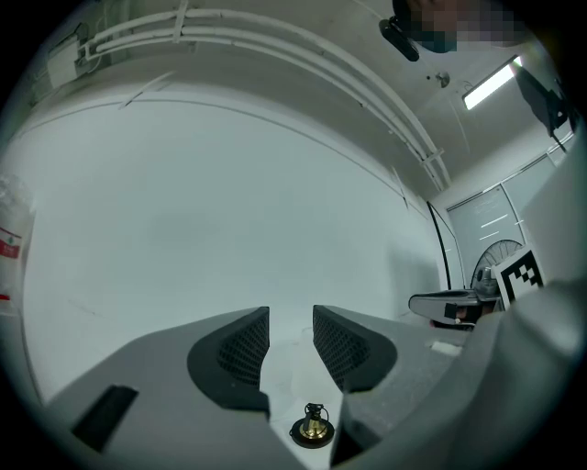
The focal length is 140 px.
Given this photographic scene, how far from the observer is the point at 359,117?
145.8cm

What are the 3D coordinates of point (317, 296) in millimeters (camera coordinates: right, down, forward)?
(85, 223, 475)

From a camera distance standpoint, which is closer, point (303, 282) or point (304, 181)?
point (303, 282)

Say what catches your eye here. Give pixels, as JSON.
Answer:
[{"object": "bell", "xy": [312, 429]}]

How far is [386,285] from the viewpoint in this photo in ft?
2.196

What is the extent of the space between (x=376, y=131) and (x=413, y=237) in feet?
5.513

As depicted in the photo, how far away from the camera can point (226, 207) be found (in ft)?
1.440

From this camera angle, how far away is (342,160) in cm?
92.0

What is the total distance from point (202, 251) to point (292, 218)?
1.107 feet

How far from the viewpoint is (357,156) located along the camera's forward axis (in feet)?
3.533

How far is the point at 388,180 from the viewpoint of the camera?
1.237 meters

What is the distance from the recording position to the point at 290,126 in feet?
2.573

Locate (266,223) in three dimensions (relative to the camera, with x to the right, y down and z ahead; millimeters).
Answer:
(-100, -40, 485)

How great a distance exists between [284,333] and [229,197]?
49.2 cm

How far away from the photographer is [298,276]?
470 millimetres

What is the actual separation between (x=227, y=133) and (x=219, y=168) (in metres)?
0.250

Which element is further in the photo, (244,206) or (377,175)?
(377,175)

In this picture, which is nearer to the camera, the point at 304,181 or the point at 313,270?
the point at 313,270
